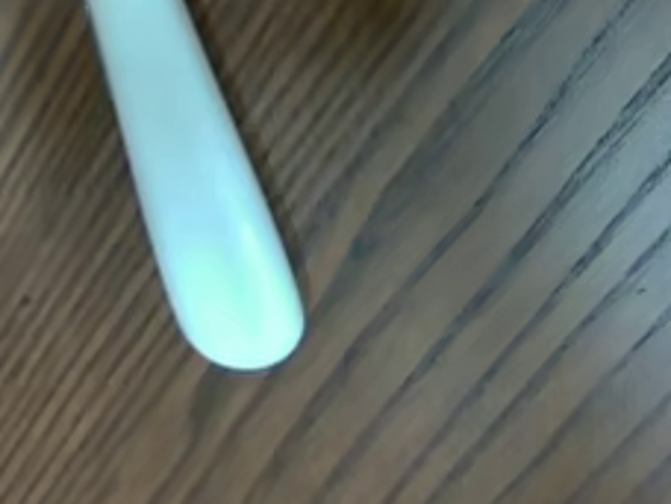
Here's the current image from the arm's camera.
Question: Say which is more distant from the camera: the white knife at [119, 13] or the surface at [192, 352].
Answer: In this photo, of the white knife at [119, 13] and the surface at [192, 352], the more distant one is the surface at [192, 352].

